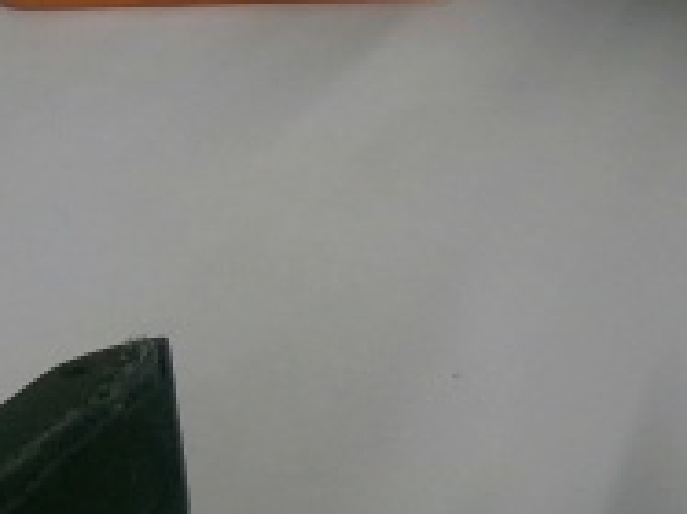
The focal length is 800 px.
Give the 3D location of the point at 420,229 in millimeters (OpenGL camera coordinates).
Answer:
(21, 7, -209)

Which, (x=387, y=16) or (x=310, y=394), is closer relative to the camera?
(x=310, y=394)

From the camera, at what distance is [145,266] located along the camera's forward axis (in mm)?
202

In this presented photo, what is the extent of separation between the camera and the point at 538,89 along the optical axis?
0.25 m

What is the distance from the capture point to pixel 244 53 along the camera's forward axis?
0.26 metres

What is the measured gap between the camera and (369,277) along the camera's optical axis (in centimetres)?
19.8

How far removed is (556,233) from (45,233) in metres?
0.13

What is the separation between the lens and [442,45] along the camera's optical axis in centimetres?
26.5

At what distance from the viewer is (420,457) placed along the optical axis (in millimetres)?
164

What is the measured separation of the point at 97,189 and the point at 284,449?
93mm

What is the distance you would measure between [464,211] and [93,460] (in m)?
0.15

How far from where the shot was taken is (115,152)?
0.23 m

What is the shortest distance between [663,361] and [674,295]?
0.073 feet

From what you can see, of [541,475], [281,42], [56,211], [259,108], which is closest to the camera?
[541,475]

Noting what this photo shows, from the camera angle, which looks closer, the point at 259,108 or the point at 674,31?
the point at 259,108

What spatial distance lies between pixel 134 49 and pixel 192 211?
0.247 ft

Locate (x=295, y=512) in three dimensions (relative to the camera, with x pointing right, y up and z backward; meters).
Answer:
(-0.009, -0.050, -0.157)

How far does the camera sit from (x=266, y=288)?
0.646ft

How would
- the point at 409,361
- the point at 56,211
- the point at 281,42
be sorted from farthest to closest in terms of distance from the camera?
the point at 281,42, the point at 56,211, the point at 409,361

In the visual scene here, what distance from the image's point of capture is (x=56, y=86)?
251 mm

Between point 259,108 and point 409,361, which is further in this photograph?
point 259,108

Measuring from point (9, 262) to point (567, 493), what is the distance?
139mm

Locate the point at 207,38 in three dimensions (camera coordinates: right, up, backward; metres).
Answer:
(-0.041, 0.068, -0.267)
